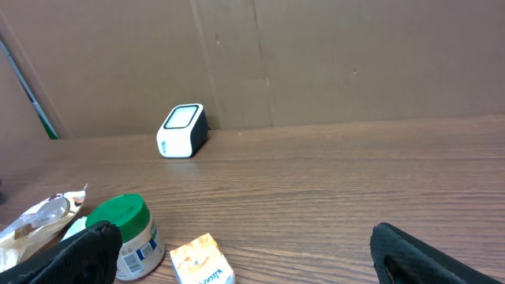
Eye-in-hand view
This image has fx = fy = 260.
Q1. Is a rightward sweep from the image centre the one that risks meeting the green lid?
A1. No

Q2. Would the green lid be on the right or left hand side of a person facing the camera head-on?
A2. Right

